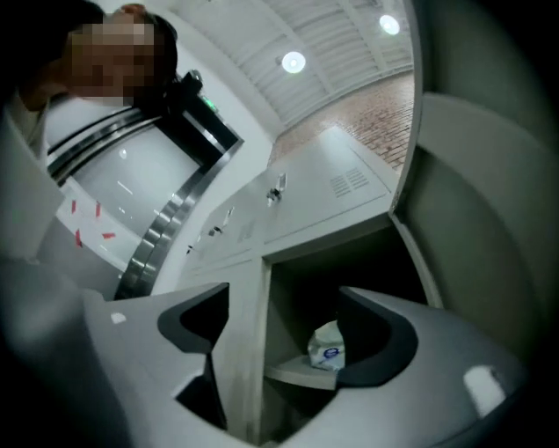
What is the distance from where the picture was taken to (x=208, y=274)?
377mm

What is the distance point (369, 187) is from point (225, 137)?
75.71 inches

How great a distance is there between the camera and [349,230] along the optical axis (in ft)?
0.592

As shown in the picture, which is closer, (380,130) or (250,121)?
(380,130)

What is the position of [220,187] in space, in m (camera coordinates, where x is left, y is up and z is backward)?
(0.517, 0.313, -1.080)

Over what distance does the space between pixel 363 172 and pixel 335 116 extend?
6.969 feet

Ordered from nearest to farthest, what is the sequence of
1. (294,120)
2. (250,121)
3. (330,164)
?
1. (330,164)
2. (250,121)
3. (294,120)

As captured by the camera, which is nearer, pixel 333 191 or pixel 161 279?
pixel 333 191

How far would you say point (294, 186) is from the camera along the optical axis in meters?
0.336

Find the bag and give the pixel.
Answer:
(329, 347)

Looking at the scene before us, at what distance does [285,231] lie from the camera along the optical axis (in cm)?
26.2

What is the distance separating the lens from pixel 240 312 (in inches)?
8.49

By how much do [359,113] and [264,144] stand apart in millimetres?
1733

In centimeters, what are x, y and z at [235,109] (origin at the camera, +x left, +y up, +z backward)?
(85.9, 224.0, -205.2)

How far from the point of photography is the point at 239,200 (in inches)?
22.48

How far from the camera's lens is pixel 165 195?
847mm

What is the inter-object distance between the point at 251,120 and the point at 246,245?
3.186 m

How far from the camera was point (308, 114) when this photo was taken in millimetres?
2739
